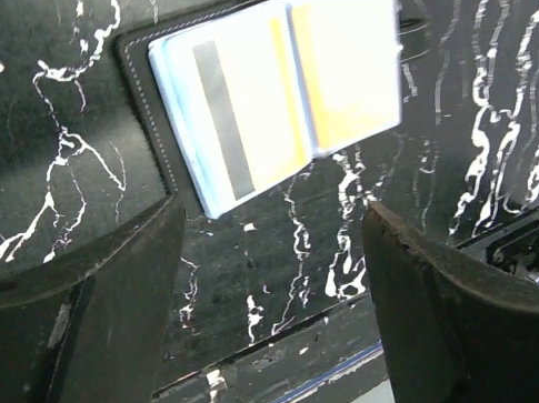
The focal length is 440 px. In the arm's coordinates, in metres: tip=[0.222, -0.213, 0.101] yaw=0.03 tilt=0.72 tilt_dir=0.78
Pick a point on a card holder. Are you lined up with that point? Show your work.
Card holder: pixel (251, 87)
Spot straight below the gripper: (191, 139)
Gap right in the image ≈ 0.033 m
Gap up in the image ≈ 0.021 m
Image right, in the arm's axes = (cos(yaw), sin(yaw)) = (cos(0.03), sin(0.03)) = (1.000, 0.030)
Image up, in the arm's axes = (-sin(yaw), cos(yaw)) = (-0.030, 1.000)
Move = gap right × image right + gap up × image up = 0.033 × (1.000, 0.030) + 0.021 × (-0.030, 1.000) = (0.032, 0.022) m
Goal = tip + move = (0.222, -0.213) + (0.032, 0.022) = (0.254, -0.191) m
Length of the move = √(0.032² + 0.022²) = 0.039 m
Lined up (within 0.02 m)? 0.039 ≥ 0.02, so no
